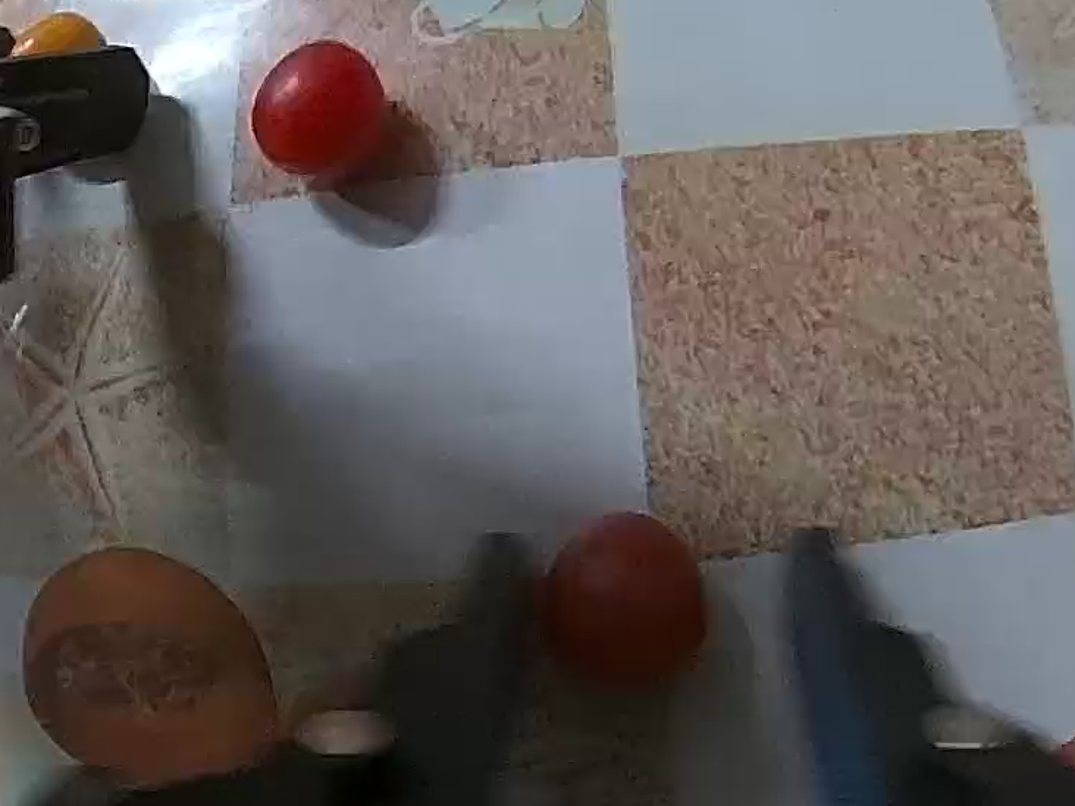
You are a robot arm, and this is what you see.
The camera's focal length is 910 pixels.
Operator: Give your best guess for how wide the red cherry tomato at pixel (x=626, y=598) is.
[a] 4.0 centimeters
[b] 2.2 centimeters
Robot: b
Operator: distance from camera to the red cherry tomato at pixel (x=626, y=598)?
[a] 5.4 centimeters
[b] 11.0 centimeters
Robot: b
